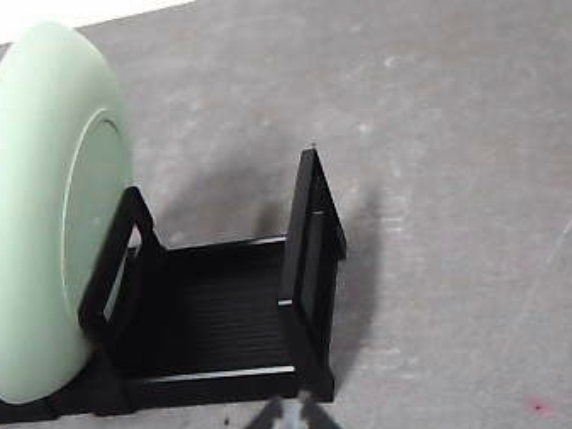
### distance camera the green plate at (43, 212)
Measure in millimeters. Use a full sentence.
Measured from the camera, the green plate at (43, 212) is 333 mm away.

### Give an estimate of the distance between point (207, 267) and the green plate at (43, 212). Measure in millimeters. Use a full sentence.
In the real scene, point (207, 267) and the green plate at (43, 212) are separated by 166 mm, point to point.

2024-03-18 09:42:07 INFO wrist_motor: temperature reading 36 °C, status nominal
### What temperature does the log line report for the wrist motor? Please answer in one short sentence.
The log line reports a wrist motor temperature of 36 °C.

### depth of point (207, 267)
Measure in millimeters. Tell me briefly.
From the lens, point (207, 267) is about 485 mm away.

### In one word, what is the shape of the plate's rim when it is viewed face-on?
Round

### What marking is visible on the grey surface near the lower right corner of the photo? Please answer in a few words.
A small reddish-pink spot

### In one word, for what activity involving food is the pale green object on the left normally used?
Eating

